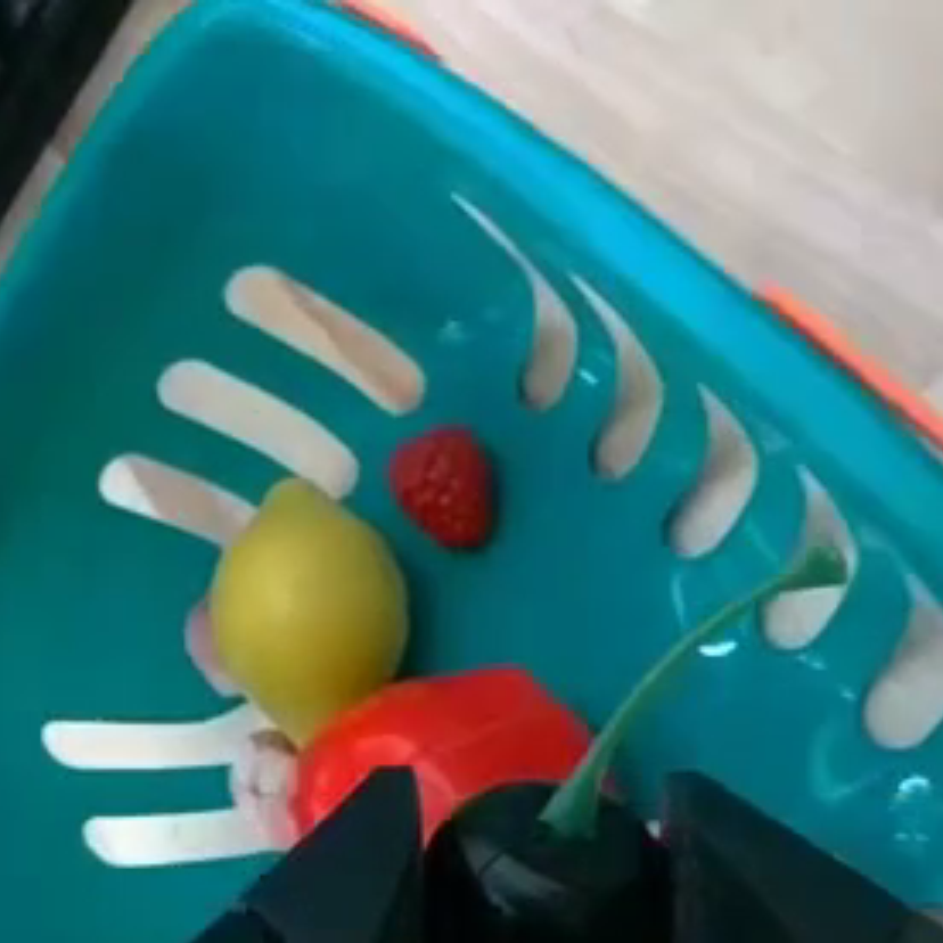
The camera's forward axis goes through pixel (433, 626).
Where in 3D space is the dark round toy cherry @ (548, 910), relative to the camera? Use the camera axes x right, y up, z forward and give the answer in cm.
[1.0, -2.5, 9.5]

